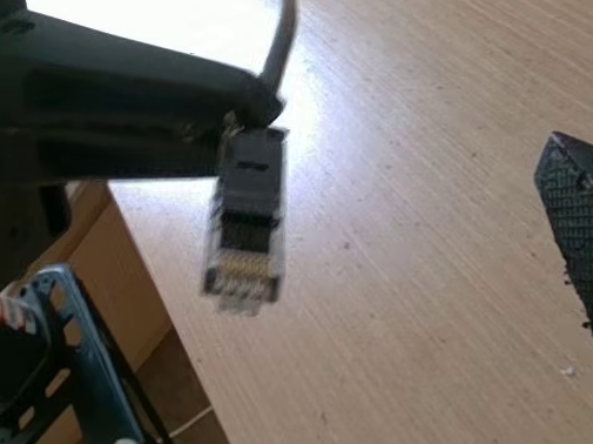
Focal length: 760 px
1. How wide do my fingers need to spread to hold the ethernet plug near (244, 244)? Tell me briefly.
The ethernet plug near (244, 244) is roughly 11 millimetres across.
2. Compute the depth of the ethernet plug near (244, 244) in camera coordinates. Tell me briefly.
Measured from the camera, the ethernet plug near (244, 244) is 122 millimetres away.
